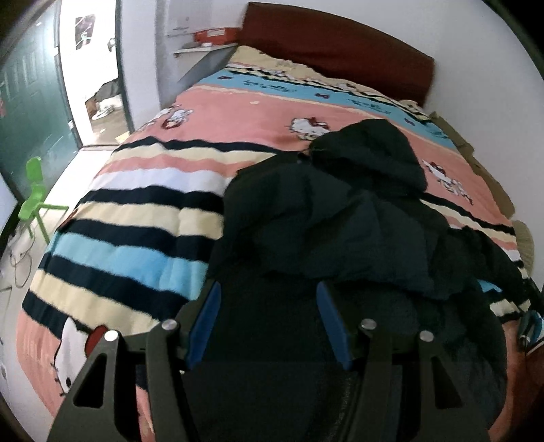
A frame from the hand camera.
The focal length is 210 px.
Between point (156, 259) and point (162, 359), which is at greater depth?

point (156, 259)

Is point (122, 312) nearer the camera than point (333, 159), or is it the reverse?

point (122, 312)

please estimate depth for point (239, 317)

~19.3 centimeters

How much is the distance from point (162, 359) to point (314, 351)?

~16.0 centimeters

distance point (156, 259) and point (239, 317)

~14.1 centimeters

